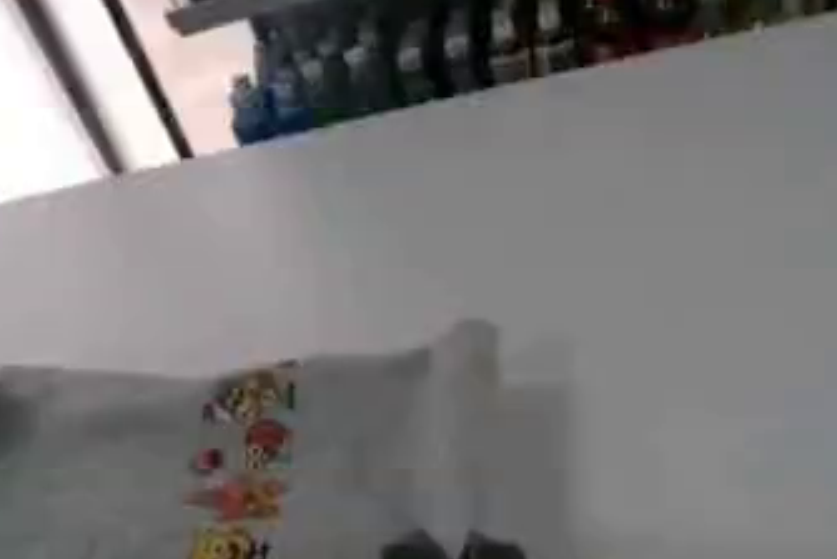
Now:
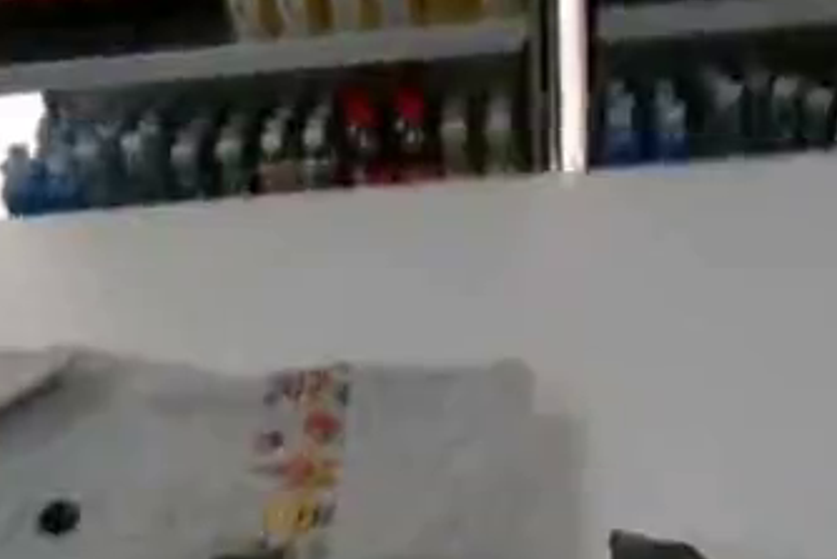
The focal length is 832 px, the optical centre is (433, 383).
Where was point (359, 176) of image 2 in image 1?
[602, 53]
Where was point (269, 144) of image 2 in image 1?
[500, 34]
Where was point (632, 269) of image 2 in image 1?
out of view
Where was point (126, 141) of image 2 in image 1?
[349, 54]
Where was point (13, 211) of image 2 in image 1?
[243, 142]
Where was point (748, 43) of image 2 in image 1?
out of view
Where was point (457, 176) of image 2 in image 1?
[712, 37]
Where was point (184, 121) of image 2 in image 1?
[402, 25]
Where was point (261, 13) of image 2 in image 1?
out of view
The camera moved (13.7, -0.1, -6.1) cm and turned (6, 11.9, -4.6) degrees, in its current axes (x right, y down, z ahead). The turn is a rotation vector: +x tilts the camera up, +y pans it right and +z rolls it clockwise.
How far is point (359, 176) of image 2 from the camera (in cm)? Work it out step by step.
In image 1: (602, 53)
Lens distortion: small
Corrected for the turn = (602, 53) rotated by (-6, -11.9, 4.6) degrees = (445, 163)
Shift in x = 445 - 359 = 86 px
Pixels from centre = 445 - 433 = 12 px
Depth = (focal length · move right - pixels from centre · move ahead) / shift = (832 · 13.7 - 12 · (-6.1)) / 86 = (11398.4 - (-73.2)) / 86 = 11471.6 / 86 = 133.4 cm
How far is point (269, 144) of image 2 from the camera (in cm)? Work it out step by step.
In image 1: (500, 34)
Lens distortion: small
Corrected for the turn = (500, 34) rotated by (-6, -11.9, 4.6) degrees = (351, 132)
Shift in x = 351 - 269 = 82 px
Pixels from centre = 351 - 433 = -82 px
Depth = (focal length · move right - pixels from centre · move ahead) / shift = (832 · 13.7 - (-82) · (-6.1)) / 82 = (11398.4 - 500.2) / 82 = 10898.2 / 82 = 132.9 cm
